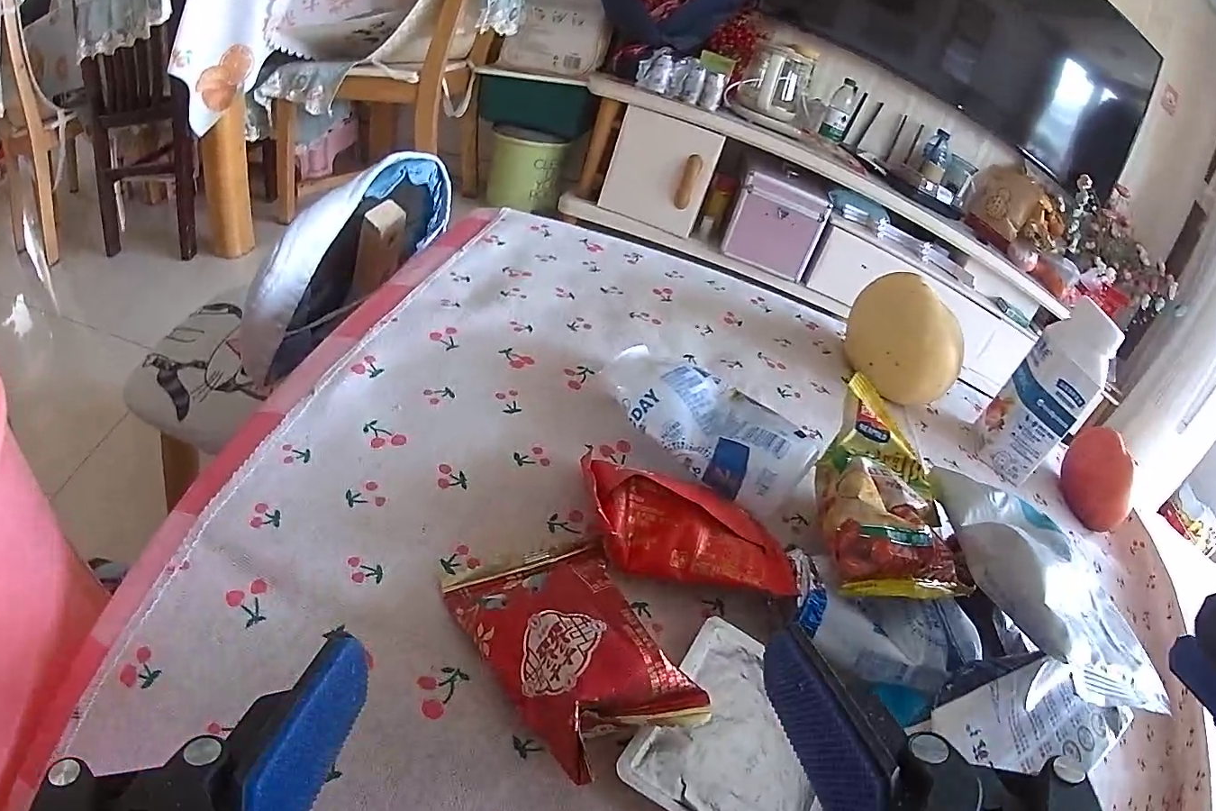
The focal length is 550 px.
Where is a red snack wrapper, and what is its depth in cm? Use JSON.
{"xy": [559, 635], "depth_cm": 13.6}
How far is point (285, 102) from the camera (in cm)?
94.4
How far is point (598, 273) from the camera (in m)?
0.325
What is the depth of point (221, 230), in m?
1.008
